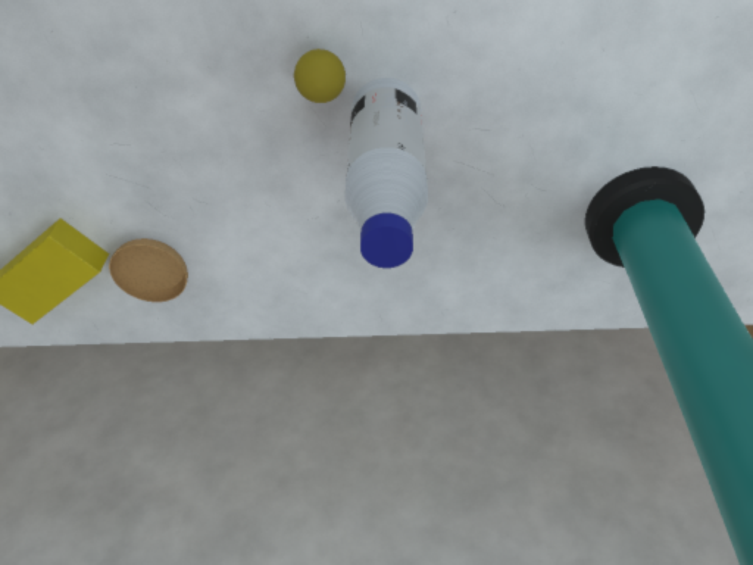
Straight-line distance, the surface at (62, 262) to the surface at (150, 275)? Approx. 7cm.
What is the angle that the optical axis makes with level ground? Approx. 49°.
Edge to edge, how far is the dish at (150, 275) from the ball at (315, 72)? Approx. 19cm.
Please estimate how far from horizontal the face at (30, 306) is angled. Approx. 0°.
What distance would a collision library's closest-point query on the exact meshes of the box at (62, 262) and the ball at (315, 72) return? Approx. 24cm.
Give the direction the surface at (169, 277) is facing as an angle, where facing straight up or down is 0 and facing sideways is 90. Approx. 1°.
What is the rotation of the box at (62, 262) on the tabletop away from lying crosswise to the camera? Approx. 39°.
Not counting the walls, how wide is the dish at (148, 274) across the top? Approx. 6cm.
